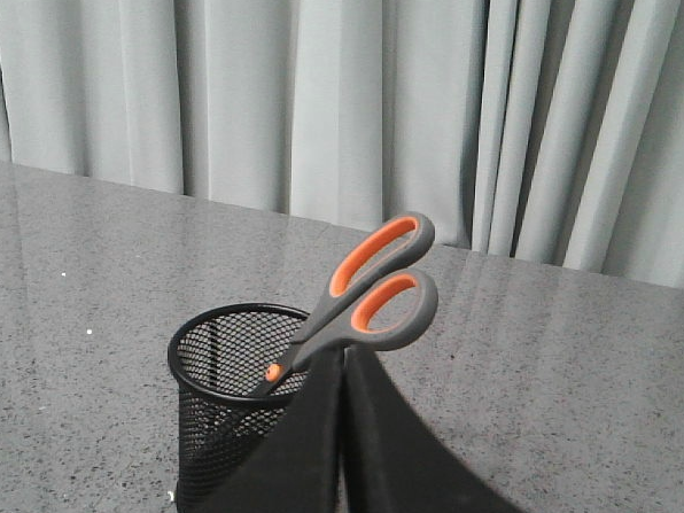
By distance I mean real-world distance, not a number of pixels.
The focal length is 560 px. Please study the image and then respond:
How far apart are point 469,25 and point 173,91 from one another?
38.4 cm

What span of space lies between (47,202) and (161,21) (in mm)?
266

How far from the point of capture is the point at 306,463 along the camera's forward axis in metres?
0.074

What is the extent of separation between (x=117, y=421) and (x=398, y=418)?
13.24 inches

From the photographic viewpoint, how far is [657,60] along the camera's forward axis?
0.614 metres

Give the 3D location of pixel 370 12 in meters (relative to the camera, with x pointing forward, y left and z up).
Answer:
(0.642, -0.032, 0.282)

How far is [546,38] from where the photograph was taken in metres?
0.643

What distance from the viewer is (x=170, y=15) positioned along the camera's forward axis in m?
0.705

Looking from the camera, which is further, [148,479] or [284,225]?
[284,225]

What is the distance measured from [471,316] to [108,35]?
0.583 metres

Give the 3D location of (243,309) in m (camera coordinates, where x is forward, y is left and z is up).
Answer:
(0.328, 0.057, -0.031)

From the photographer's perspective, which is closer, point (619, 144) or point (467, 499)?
point (467, 499)

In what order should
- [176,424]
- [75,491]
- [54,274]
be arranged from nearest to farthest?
[75,491] < [176,424] < [54,274]

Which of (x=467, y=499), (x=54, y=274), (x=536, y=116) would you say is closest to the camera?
(x=467, y=499)

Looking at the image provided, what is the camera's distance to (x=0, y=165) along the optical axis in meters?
0.822

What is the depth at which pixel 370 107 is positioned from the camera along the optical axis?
68.3 cm

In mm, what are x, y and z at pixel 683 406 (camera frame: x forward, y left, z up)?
(447, -268, -118)

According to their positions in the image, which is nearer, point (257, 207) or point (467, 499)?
point (467, 499)

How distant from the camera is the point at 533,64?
64.2 cm

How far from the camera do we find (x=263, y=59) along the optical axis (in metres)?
0.699

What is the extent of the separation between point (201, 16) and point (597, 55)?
0.480 metres

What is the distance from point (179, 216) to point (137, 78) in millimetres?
186

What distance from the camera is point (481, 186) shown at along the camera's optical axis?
2.313ft
